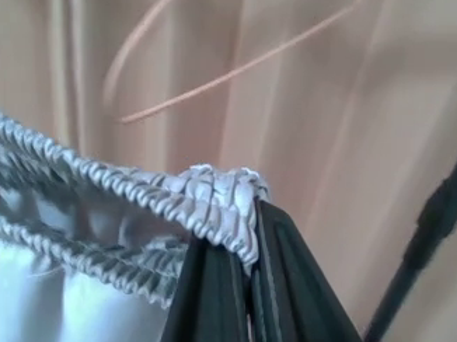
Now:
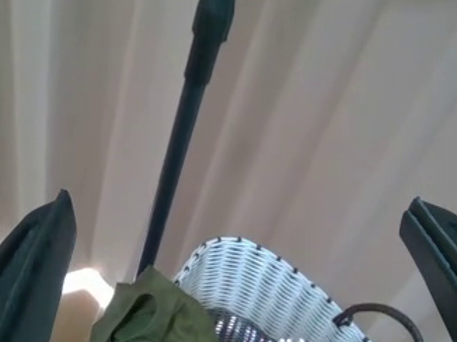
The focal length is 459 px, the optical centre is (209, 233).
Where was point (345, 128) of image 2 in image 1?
out of view
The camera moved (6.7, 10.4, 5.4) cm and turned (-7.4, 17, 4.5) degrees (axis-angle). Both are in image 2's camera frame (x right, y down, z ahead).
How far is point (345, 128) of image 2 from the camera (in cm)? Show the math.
Match in image 1: out of view, so can't triangulate
Depth by eye ≈ 81.8 cm
